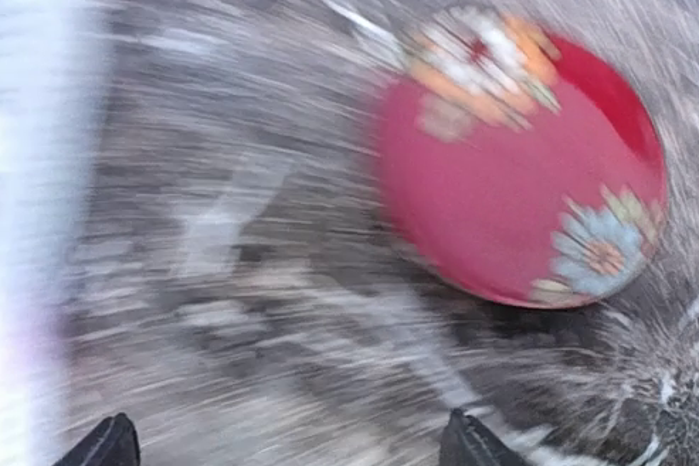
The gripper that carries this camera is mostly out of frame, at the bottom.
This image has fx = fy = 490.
Input: How far across, left or right, is the red plate located at 522,166 from the jaws? Roughly is fine.
Output: right: 12 cm
Input: Robot, how far forward along the approach axis is the red plate located at 522,166 from your fingertips? Roughly is fine.
Output: 14 cm
